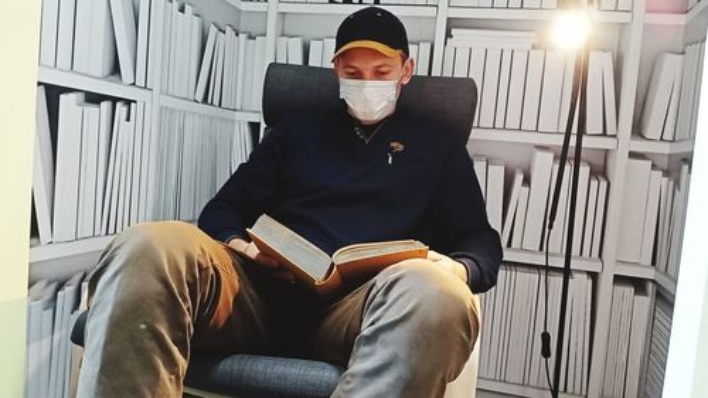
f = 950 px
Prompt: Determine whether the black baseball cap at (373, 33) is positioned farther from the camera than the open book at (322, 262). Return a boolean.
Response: True

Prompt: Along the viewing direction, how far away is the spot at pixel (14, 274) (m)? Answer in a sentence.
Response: The spot at pixel (14, 274) is at a depth of 1.826 metres.

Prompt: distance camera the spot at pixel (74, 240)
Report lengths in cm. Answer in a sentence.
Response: Along the camera's viewing axis, the spot at pixel (74, 240) is 230.5 centimetres out.

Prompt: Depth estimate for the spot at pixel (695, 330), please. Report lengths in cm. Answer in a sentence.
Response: From where the picture was taken, the spot at pixel (695, 330) is about 126.6 centimetres away.

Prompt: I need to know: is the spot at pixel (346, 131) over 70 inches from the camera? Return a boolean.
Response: True

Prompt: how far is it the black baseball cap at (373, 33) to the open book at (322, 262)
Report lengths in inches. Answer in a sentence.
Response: The distance from the black baseball cap at (373, 33) to the open book at (322, 262) is 26.4 inches.

